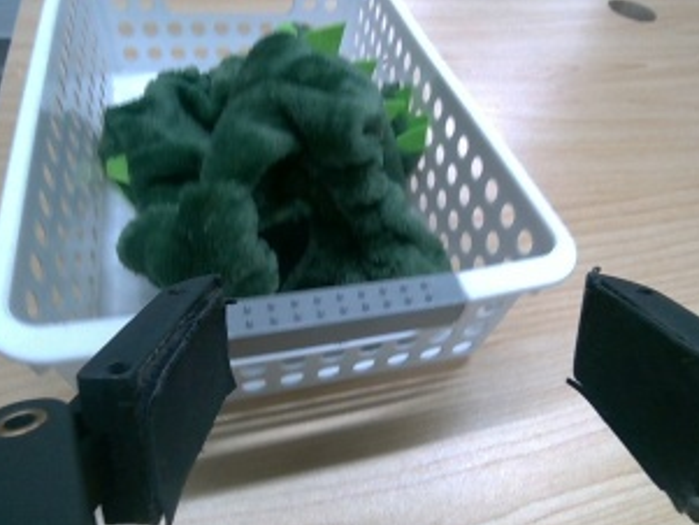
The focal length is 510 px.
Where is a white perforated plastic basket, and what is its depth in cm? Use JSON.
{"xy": [323, 335], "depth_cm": 14.3}
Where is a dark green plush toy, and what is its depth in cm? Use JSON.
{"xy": [263, 149], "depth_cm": 15.9}
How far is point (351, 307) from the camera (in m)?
0.140
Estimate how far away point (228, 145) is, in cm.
15.9
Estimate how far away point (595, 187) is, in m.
0.314
